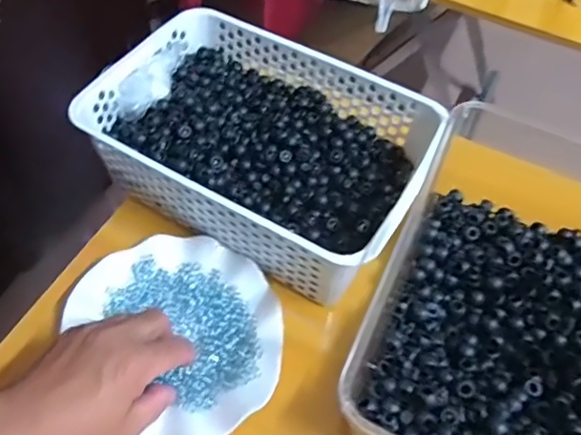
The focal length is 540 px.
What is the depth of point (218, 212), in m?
0.496
